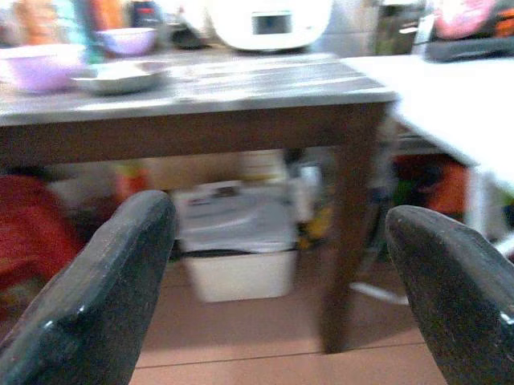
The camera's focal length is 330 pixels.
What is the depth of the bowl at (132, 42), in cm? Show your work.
True span ≈ 13.3 cm
Edges: (103, 42), (154, 42)
Span in pixels = 154 − 103 = 51 px
Depth = focal length × true span / span in pixels = 330 × 13.3 / 51 = 86.1 cm
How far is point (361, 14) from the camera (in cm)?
107.6
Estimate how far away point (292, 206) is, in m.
1.039
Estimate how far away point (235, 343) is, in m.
0.916
